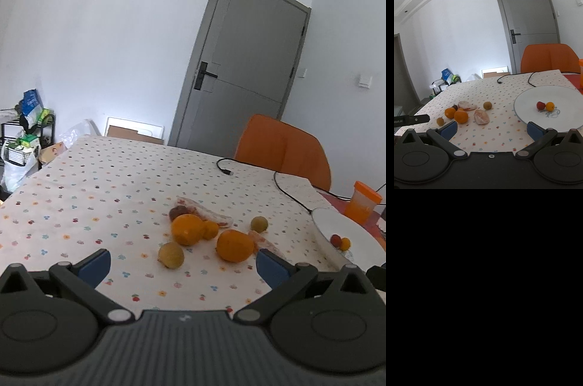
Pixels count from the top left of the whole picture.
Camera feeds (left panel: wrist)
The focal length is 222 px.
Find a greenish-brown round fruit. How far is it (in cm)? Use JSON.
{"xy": [171, 254], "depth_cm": 21.7}
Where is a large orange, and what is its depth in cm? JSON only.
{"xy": [187, 229], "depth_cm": 24.8}
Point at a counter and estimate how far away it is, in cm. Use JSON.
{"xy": [74, 190], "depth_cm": 29.4}
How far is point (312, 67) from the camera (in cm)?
129.4
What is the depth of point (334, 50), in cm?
102.4
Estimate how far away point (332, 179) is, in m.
1.115
